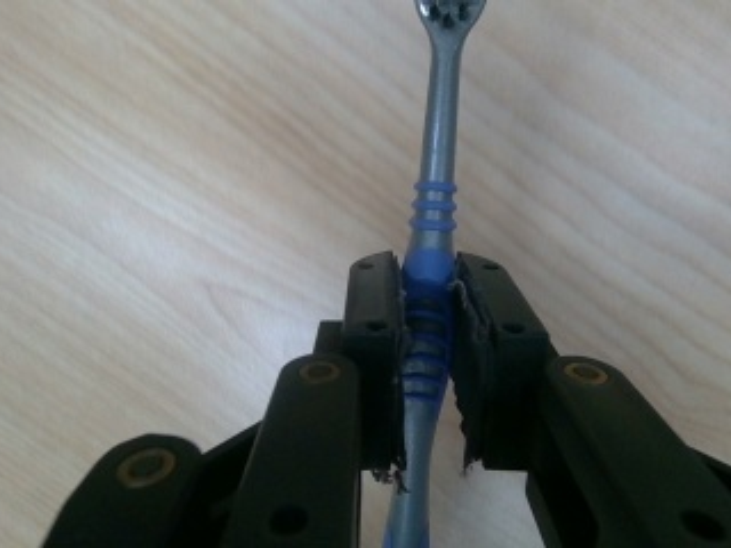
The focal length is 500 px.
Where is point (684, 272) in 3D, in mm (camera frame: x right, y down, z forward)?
(99, 0, 151)

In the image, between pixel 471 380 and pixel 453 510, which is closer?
pixel 471 380

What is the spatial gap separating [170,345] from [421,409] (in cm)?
9.9

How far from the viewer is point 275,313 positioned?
0.159m

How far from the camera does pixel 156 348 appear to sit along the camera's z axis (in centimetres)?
16.2

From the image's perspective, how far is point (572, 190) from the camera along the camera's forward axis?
5.96 inches

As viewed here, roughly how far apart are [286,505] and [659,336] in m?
0.143

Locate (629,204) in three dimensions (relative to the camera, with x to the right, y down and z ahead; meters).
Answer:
(0.081, -0.021, 0.151)

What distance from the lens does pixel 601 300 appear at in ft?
0.502

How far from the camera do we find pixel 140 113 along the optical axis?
6.17 inches

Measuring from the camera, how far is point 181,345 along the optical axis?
6.34 inches

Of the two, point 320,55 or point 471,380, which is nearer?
point 471,380

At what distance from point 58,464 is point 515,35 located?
20.2 centimetres

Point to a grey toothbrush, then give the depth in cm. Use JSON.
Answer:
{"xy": [437, 172], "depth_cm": 9.6}

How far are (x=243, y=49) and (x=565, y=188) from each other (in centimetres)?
10.8

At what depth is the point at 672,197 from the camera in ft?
0.492

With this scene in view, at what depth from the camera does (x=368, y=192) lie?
0.155m
